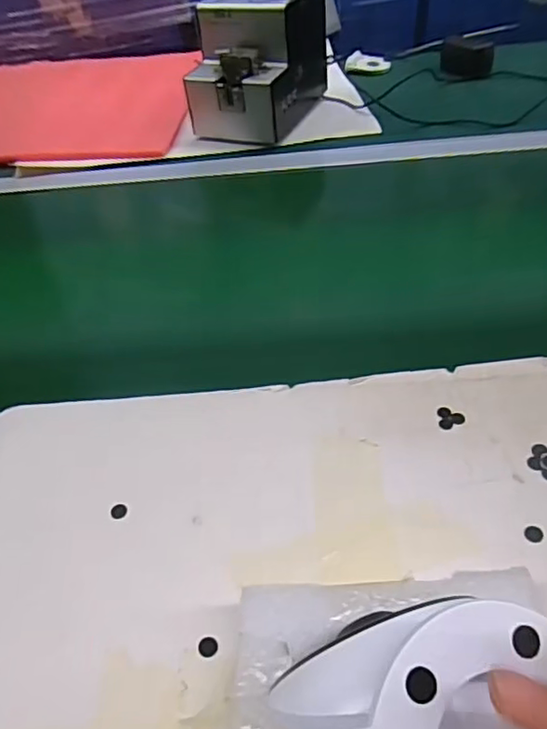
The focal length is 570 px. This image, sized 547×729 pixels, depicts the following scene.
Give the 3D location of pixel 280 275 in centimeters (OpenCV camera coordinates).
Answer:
(1.7, -20.3, 131.7)

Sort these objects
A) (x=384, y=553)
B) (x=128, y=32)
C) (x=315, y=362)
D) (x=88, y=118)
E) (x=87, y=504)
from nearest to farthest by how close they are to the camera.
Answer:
1. (x=384, y=553)
2. (x=87, y=504)
3. (x=88, y=118)
4. (x=128, y=32)
5. (x=315, y=362)

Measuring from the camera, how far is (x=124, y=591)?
0.333 meters

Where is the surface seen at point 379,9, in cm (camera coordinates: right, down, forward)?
(18.5, -62.1, 102.3)

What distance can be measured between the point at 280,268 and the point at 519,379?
937mm

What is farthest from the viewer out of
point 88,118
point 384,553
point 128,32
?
point 128,32

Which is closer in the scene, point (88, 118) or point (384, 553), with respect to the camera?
point (384, 553)

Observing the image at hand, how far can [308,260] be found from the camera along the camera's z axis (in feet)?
4.254

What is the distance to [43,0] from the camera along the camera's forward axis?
991 mm

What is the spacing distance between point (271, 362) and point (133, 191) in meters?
0.487

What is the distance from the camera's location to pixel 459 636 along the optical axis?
17.7cm

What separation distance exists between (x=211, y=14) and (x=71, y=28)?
17.05 inches

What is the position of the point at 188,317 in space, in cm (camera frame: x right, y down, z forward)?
(-19.7, -11.0, 133.7)

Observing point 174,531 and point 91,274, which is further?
point 91,274

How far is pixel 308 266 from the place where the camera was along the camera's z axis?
1301 millimetres

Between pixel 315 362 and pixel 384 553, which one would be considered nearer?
pixel 384 553

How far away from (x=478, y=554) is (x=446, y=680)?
0.575 ft

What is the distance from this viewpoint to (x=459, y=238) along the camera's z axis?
119.9cm

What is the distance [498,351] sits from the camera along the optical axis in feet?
4.134

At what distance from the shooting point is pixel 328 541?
350 millimetres

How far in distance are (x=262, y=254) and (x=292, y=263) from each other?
70mm

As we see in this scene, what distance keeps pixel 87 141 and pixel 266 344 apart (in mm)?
647

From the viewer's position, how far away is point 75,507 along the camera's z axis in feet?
1.240
